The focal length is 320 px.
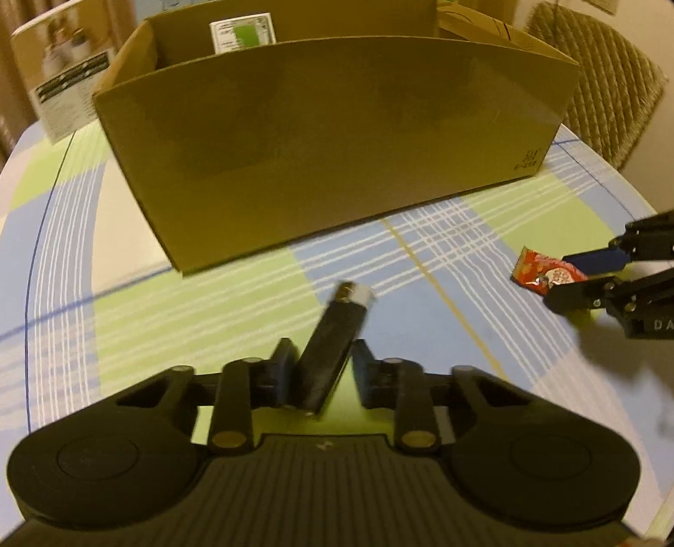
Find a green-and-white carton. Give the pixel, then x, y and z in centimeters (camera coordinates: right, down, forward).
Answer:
(242, 33), at (-8.0, -20.9, 21.6)

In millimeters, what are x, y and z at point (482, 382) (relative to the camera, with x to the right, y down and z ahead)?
(43, 32, 85)

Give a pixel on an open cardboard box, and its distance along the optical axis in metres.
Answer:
(333, 121), 0.143 metres

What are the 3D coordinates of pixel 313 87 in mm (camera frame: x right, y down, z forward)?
(-10, -80, 124)

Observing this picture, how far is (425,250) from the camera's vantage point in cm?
21.2

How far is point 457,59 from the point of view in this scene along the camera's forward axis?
133 millimetres

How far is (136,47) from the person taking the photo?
5.68 inches

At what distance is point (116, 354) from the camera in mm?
157

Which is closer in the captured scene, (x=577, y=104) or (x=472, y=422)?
(x=472, y=422)

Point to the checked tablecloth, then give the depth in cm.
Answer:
[137, 305], 17.7 cm

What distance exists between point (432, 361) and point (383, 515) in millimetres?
134

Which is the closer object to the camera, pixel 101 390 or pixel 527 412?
pixel 527 412

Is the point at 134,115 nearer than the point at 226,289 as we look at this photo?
Yes

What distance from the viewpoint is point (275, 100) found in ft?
0.401

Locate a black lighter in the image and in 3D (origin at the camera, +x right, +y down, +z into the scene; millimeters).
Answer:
(333, 344), at (-2, 34, 154)

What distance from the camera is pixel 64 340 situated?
155 mm

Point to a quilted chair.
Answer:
[602,82]

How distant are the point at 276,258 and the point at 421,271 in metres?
0.092

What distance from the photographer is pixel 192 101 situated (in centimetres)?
10.6

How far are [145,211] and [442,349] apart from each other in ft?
0.572

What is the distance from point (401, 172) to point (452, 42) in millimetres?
89

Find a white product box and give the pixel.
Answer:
(61, 92)

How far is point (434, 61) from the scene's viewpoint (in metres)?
0.131
